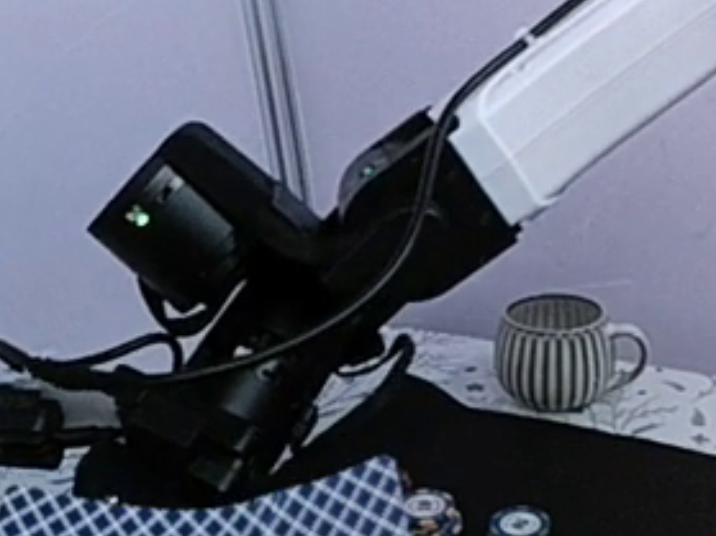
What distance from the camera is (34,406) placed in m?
0.338

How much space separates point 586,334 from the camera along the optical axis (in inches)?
26.82

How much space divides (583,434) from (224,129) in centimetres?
50.2

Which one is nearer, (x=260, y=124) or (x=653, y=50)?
(x=653, y=50)

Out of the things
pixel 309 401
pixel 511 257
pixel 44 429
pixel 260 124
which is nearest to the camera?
pixel 44 429

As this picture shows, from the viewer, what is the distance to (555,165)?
1.164 ft

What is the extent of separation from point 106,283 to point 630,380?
0.489m

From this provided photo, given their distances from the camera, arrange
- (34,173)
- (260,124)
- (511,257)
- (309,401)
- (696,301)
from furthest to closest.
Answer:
(260,124), (511,257), (696,301), (34,173), (309,401)

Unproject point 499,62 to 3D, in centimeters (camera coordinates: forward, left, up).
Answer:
(36.6, -6.2, 8.7)

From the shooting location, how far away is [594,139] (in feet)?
1.162

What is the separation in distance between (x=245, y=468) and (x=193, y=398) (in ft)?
0.115

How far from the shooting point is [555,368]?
2.261 feet

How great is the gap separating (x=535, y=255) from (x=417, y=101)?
19.8 cm

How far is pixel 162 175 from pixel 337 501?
260mm

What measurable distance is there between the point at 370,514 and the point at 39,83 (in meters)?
0.706

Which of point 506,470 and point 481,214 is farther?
point 506,470

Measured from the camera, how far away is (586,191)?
0.833 metres

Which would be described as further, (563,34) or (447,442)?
(447,442)

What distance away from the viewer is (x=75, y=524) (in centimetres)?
11.2

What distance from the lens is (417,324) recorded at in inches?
38.84

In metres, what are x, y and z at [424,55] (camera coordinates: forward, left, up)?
(0.882, -0.073, 0.217)

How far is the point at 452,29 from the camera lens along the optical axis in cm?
85.6

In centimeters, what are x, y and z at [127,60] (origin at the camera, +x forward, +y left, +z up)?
(81.4, 21.7, 20.5)
